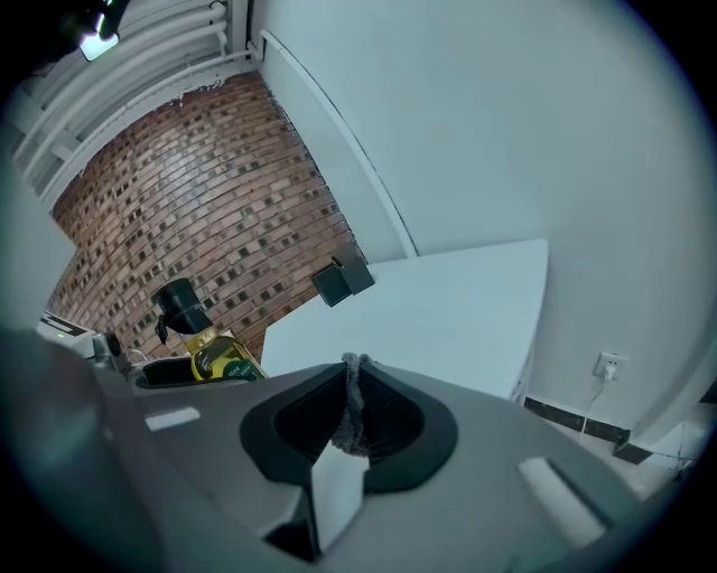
**Question:** the camera and the grey cloth located at column 351, row 407 more than 70 millimeters apart?
**Answer:** yep

**Question:** the camera and the spot at column 259, row 308 more than 1000 millimeters apart?
**Answer:** nope

**Question:** the camera and the spot at column 410, row 400 more than 100 millimeters apart?
**Answer:** nope

